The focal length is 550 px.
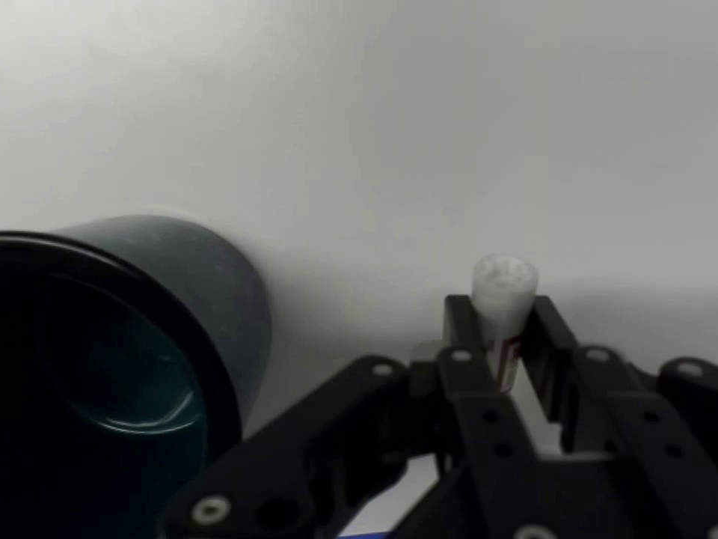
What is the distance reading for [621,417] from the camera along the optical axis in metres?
0.094

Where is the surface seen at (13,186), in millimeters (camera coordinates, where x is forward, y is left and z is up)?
(220, 131, 32)

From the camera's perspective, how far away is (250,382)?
0.614ft

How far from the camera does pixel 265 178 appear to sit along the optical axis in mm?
221

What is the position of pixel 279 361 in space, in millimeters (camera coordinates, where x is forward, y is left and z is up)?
(238, 34, -39)

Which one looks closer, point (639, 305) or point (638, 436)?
point (638, 436)

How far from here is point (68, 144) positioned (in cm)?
21.7

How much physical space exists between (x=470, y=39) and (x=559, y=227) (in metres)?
0.084

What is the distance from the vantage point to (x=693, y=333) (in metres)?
0.240

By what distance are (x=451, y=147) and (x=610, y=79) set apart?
2.76 inches

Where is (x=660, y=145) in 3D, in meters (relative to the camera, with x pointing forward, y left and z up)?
(0.222, -0.126, 0.052)

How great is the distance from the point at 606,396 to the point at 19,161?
0.722 feet

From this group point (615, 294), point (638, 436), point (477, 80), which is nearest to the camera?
point (638, 436)

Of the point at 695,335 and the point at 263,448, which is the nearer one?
the point at 263,448

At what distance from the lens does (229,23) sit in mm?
209

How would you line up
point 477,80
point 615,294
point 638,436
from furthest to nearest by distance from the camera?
point 615,294, point 477,80, point 638,436

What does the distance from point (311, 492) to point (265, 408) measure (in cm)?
15.9

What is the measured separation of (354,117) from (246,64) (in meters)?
0.045

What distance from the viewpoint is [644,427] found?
3.59 inches

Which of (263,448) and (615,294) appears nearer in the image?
(263,448)

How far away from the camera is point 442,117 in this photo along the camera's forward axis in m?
0.218

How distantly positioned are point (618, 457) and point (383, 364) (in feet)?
0.164

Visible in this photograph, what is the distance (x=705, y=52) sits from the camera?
21.5 centimetres
